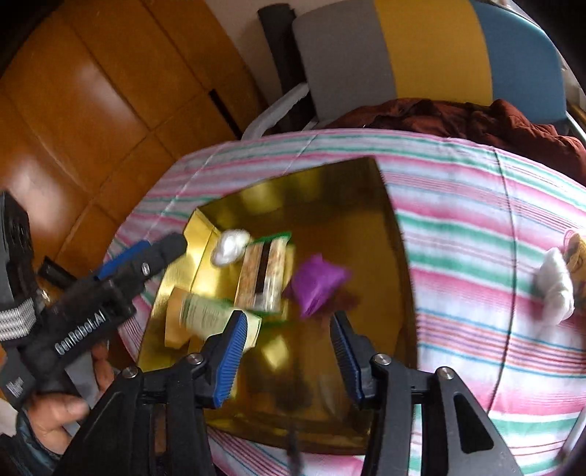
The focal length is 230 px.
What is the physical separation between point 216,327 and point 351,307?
12.4 centimetres

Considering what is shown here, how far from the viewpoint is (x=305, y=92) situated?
2.515 ft

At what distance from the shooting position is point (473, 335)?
13.5 cm

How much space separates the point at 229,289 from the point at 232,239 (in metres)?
0.063

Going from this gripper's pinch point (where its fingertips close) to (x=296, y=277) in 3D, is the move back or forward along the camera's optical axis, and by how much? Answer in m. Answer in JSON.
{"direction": "forward", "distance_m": 0.081}

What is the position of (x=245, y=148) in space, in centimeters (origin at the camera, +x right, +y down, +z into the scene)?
(-10.6, -26.9, 51.3)

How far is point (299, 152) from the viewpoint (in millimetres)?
390

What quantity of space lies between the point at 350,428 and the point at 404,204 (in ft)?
0.791

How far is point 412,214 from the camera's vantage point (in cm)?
22.4

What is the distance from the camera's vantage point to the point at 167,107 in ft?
2.461

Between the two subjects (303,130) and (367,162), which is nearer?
(367,162)

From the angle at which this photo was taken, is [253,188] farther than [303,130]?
No

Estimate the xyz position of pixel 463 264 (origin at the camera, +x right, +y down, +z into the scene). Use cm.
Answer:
(17.1, 0.9, 17.0)

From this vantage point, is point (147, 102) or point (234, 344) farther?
point (147, 102)

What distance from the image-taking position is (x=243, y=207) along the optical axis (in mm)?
324

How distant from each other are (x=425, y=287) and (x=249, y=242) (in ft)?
0.697

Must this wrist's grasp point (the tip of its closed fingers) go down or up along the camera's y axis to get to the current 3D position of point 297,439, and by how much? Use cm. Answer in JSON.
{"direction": "down", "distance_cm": 10.2}

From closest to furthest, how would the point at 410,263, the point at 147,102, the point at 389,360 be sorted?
the point at 389,360 → the point at 410,263 → the point at 147,102

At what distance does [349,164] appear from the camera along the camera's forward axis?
9.37 inches

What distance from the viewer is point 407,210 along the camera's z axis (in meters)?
0.231

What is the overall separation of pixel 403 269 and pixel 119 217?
966 mm

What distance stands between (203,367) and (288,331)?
0.147 metres

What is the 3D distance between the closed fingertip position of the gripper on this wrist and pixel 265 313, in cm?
8.7

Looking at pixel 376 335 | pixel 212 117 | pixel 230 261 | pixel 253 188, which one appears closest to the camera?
pixel 376 335

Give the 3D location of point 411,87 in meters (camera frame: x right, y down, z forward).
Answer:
(0.439, -0.598, 0.541)

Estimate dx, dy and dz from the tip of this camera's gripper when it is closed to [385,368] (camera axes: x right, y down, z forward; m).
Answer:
(0.035, 0.005, -0.059)

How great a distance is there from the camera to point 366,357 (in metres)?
0.079
